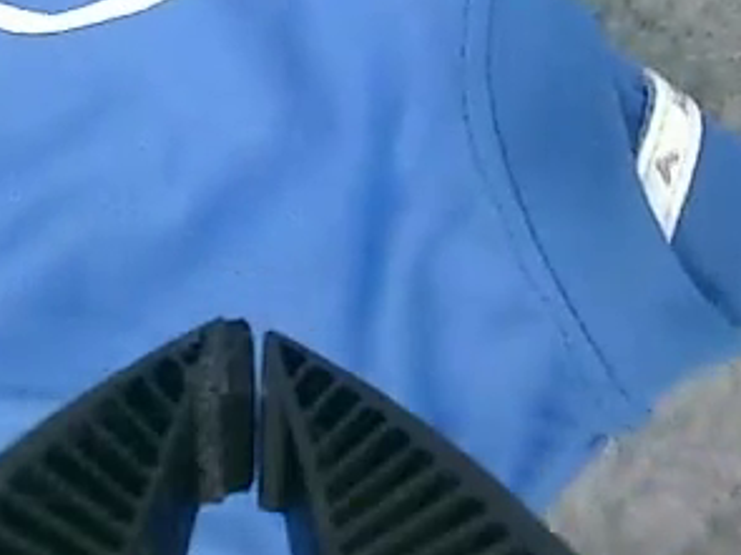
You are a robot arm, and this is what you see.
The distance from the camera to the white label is 21 cm.
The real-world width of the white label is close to 1 cm.
